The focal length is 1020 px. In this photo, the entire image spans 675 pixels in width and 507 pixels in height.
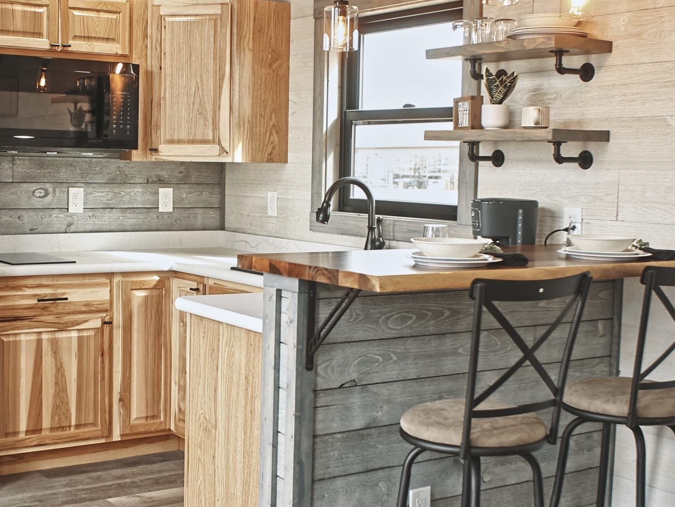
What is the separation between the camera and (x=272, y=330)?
261 cm

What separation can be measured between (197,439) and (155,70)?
6.51 ft

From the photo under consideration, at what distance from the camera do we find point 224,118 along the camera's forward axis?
4483mm

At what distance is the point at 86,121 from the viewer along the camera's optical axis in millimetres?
4303

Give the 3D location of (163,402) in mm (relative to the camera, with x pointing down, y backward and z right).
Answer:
(656, -4432, -766)

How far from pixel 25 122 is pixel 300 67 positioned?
1248 mm

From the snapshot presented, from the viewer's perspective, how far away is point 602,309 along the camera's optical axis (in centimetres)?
326

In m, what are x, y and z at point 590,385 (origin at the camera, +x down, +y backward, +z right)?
(0.35, -2.79, 0.67)

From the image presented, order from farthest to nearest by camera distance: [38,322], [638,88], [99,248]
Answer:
[99,248] > [38,322] > [638,88]

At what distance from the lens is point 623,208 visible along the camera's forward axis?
10.7 feet

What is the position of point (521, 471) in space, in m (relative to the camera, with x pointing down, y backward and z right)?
(0.66, -3.12, 0.55)

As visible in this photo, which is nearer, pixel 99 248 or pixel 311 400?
pixel 311 400

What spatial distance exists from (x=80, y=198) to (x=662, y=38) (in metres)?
2.72

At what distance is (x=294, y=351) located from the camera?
2540 millimetres

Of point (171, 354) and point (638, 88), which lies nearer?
point (638, 88)

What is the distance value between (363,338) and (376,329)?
5cm

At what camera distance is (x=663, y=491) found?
3195 mm

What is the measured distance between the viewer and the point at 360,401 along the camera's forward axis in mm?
2694

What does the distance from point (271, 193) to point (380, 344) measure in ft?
7.26

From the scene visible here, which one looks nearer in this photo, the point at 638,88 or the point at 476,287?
the point at 476,287

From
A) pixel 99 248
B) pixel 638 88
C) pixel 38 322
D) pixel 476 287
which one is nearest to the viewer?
pixel 476 287

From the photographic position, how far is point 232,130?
4491 millimetres

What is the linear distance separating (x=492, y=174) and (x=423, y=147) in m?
0.54
